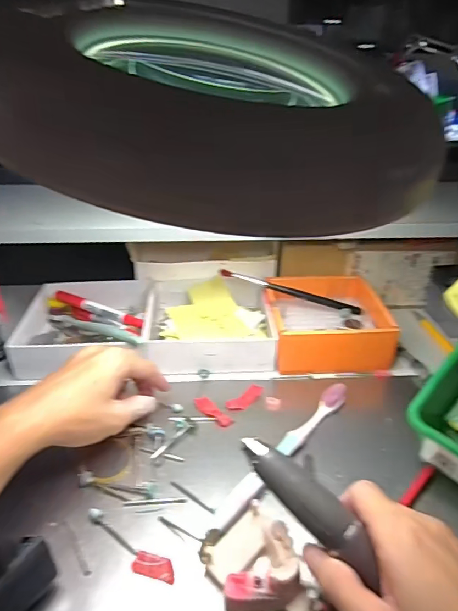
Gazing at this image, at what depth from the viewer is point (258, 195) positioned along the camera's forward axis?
0.179 meters

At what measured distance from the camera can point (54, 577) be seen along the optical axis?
0.854 ft

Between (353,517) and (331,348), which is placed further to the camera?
(331,348)

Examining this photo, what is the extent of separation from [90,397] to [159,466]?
8.2 cm

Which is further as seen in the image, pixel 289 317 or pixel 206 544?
pixel 289 317

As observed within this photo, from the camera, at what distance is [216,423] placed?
0.378 m

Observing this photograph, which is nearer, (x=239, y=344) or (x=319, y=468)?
(x=319, y=468)

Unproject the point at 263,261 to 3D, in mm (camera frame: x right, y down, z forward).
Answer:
(43, -54, 536)

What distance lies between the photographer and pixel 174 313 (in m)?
0.503

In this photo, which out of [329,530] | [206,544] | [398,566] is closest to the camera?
[398,566]

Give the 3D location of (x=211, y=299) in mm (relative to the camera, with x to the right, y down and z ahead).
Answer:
(-21, -8, 522)

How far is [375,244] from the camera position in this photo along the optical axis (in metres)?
0.504

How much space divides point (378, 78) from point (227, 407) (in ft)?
0.939

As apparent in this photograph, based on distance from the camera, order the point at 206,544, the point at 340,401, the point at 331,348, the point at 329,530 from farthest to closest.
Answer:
the point at 331,348 → the point at 340,401 → the point at 206,544 → the point at 329,530

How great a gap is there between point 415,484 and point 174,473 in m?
0.180

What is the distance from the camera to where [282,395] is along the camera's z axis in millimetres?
417

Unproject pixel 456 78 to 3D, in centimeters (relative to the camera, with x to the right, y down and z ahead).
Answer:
(90.7, -90.4, 174.2)

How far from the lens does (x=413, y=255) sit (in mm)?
525

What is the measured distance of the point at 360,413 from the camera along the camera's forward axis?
390 millimetres

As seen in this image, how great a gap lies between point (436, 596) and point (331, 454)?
0.156 m

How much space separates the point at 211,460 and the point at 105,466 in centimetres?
8.3

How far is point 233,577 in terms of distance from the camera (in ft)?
0.835
